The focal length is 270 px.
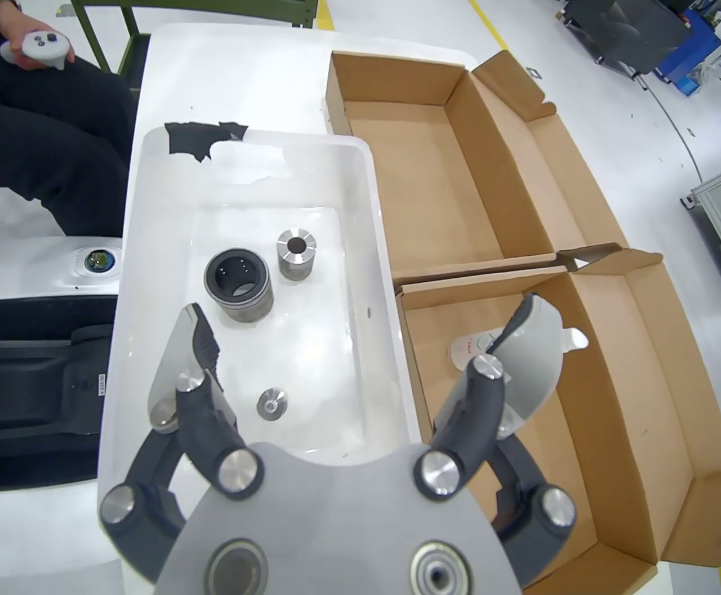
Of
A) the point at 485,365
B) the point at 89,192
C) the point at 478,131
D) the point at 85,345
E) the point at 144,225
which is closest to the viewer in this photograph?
the point at 485,365

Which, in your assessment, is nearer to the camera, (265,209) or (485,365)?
(485,365)

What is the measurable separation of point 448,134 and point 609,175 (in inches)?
79.81

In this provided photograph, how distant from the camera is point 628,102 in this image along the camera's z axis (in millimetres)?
2206

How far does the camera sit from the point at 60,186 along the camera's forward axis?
1.356 feet

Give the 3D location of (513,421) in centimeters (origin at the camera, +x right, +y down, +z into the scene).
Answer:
(5.2, 4.4, 8.4)

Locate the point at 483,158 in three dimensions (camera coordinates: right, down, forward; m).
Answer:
(0.187, -0.183, 0.380)

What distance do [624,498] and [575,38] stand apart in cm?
400.4

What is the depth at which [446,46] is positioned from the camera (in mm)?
1666

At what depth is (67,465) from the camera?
403 millimetres

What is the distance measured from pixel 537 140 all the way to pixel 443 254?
0.359 metres

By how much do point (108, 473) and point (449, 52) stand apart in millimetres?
752

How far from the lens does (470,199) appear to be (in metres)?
0.386

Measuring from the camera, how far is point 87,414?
46.4 cm

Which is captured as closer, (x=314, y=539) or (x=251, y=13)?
(x=314, y=539)

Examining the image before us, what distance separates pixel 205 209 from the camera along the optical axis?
1.002 feet

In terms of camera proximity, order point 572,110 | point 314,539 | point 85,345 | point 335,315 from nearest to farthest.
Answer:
point 314,539 → point 335,315 → point 85,345 → point 572,110

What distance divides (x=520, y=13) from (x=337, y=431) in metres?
3.667

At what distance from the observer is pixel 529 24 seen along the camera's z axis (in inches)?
86.59

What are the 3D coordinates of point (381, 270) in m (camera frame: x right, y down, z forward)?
(0.022, -0.012, 0.218)

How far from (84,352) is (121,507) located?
64.6cm

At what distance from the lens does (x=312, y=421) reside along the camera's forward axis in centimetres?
25.9

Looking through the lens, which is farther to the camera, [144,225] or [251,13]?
[251,13]
